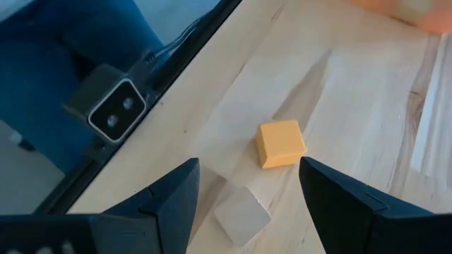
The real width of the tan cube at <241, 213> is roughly 29mm.
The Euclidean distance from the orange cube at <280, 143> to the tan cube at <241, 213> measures 59mm.
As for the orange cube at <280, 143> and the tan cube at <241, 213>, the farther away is the orange cube.
